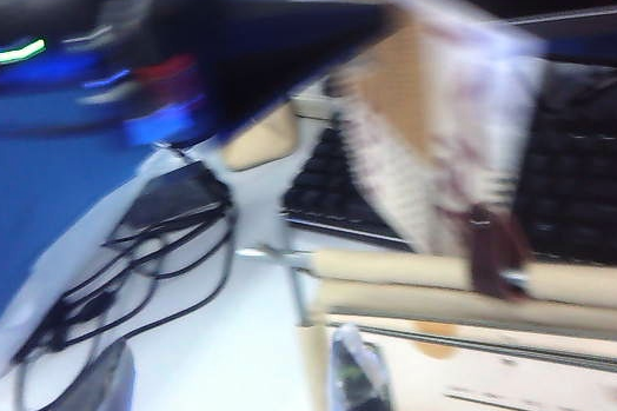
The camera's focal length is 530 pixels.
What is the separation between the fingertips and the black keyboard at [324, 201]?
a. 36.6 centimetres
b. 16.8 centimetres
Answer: a.
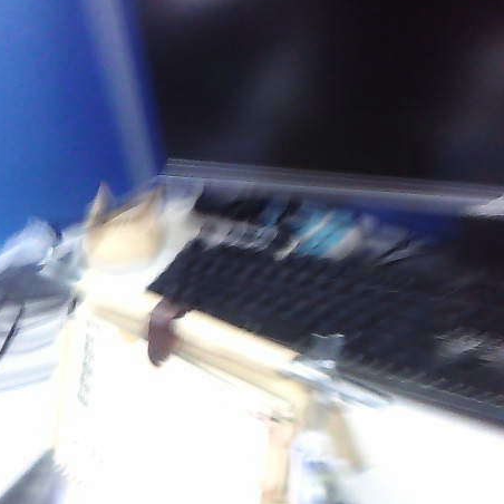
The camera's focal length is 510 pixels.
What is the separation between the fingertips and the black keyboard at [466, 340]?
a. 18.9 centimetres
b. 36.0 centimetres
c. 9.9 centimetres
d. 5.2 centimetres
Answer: b.
